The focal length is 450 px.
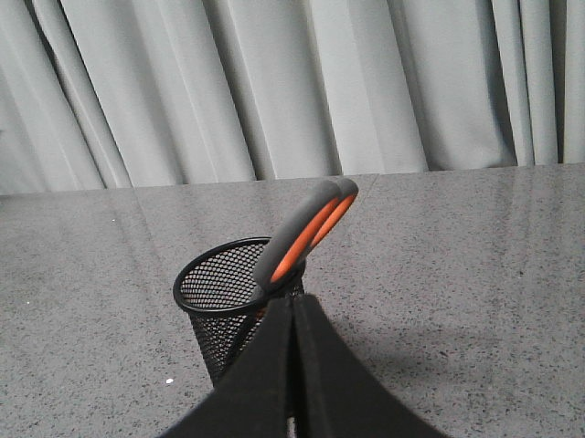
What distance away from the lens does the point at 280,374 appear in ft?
0.253

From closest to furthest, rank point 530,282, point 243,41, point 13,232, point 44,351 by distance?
point 530,282 < point 44,351 < point 243,41 < point 13,232

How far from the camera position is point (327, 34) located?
62.1cm

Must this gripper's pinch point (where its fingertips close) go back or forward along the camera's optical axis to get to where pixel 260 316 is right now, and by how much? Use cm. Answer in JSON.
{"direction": "forward", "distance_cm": 14.9}

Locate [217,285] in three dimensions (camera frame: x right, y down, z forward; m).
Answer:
(-0.059, 0.056, 0.334)

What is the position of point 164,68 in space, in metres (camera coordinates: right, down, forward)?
(-0.220, -0.235, 0.751)

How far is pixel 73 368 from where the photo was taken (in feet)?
1.293

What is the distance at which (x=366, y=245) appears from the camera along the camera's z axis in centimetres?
48.5

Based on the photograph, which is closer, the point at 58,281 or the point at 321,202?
the point at 321,202

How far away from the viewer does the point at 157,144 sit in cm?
79.9

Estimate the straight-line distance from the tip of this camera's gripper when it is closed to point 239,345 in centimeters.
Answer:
16.8

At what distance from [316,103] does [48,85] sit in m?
0.493

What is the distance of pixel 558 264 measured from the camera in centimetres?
38.9

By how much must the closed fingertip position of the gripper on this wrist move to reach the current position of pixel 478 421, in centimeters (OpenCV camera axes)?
(10.8, 9.4, 15.2)

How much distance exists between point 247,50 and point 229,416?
2.148 ft

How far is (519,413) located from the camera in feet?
0.879

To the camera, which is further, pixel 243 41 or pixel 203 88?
pixel 203 88

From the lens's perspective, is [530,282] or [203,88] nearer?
[530,282]

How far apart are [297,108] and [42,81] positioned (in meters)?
0.475

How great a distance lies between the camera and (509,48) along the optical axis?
55.0cm

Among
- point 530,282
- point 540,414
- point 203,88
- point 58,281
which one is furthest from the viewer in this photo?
point 203,88

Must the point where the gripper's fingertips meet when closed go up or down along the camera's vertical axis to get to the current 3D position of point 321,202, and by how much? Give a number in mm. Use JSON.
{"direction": "up", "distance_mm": 35}

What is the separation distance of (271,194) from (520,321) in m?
0.417

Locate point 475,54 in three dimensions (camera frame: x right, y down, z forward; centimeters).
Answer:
(23.3, -20.2, 58.5)

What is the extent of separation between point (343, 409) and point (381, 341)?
295 mm

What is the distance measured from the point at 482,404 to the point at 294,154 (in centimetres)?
49.9

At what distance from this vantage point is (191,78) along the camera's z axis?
2.310 feet
